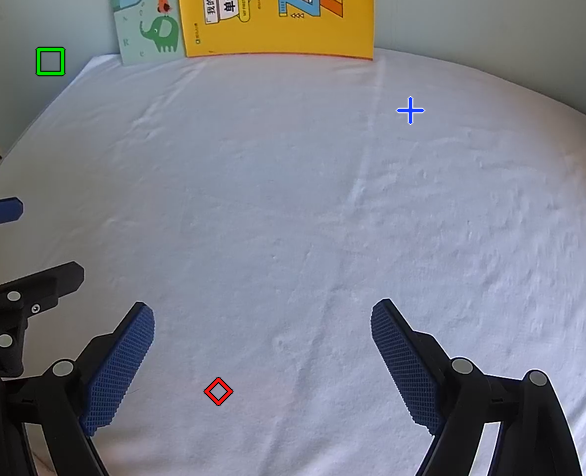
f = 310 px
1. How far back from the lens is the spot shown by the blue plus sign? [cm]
32.5 centimeters.
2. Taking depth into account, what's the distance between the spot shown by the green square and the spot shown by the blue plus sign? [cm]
97.5 centimeters.
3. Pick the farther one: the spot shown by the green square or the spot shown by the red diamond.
The spot shown by the green square.
